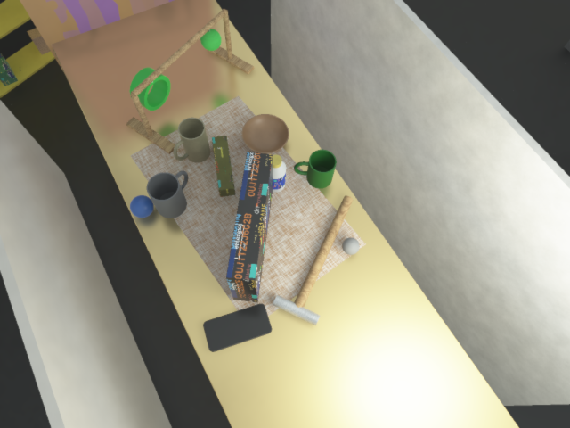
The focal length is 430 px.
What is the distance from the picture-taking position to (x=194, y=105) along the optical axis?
1259 millimetres

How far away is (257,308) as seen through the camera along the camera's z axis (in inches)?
39.83

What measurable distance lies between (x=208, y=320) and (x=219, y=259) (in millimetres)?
152

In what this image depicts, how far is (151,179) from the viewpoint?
3.422ft

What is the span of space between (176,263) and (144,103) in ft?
1.36

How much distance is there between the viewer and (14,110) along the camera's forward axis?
199.4cm

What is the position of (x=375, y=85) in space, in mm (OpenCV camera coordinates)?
(270, -385, 1296)

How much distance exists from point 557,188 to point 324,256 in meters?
0.51

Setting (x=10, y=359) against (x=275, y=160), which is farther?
(x=10, y=359)

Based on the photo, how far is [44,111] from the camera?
199.5cm

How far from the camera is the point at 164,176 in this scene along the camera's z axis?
1063 millimetres

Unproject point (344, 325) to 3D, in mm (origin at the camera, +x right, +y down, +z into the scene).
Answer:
(138, 260, 1010)

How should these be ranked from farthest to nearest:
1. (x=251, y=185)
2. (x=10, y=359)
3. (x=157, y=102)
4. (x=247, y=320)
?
(x=10, y=359) > (x=157, y=102) > (x=247, y=320) > (x=251, y=185)

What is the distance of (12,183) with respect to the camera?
1116 mm

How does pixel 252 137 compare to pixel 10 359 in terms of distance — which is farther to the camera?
pixel 10 359

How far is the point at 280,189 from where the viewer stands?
114.4 centimetres

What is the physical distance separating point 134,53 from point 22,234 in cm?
64.9

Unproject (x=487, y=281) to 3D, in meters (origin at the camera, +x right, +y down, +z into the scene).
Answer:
(0.581, 0.193, 1.243)

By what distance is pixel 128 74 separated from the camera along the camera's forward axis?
4.262ft

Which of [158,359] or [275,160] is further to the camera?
[158,359]

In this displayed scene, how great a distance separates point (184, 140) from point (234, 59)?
1.247 feet

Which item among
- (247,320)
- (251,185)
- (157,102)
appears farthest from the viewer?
(157,102)

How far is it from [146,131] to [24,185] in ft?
1.23
